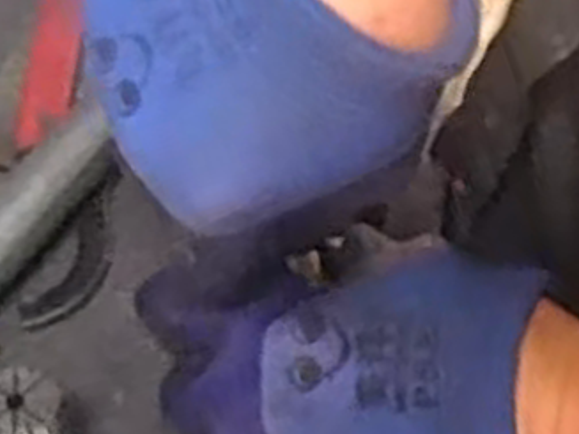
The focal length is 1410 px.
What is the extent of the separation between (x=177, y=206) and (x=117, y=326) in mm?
140

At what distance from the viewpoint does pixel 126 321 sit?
0.50 m

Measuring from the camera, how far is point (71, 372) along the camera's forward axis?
0.49 metres

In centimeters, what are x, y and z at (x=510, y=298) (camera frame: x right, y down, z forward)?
(6.5, 2.4, 41.6)

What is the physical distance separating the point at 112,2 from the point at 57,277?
165 millimetres

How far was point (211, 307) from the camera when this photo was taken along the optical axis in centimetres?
42.8

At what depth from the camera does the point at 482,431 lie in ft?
1.34

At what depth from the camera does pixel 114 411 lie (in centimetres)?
47.8

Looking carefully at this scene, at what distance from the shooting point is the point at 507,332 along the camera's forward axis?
41.1 cm

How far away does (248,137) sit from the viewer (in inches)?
14.15

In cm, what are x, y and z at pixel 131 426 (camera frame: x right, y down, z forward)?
(-5.3, 7.1, 47.3)

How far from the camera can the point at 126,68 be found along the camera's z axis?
0.37 metres

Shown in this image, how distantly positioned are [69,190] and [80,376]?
0.224ft

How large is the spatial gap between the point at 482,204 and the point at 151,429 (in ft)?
0.52

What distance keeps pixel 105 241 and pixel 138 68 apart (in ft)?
0.54

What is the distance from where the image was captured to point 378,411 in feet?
1.33

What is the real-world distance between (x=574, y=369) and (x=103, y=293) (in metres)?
0.18

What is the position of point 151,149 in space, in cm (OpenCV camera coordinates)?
(-3.6, -1.8, 36.8)
